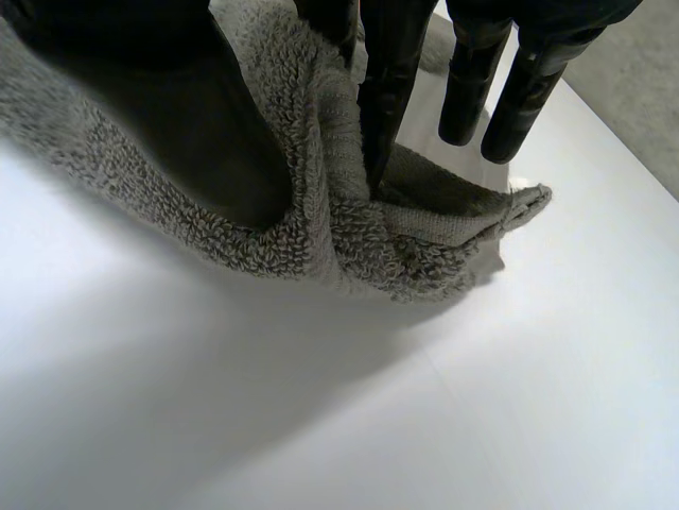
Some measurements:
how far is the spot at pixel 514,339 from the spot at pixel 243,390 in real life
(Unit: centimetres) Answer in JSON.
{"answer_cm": 22.7}
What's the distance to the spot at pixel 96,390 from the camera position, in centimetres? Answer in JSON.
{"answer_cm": 24.5}
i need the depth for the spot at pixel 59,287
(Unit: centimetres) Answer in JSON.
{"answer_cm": 26.0}
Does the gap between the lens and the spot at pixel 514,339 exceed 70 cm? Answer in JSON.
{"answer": false}
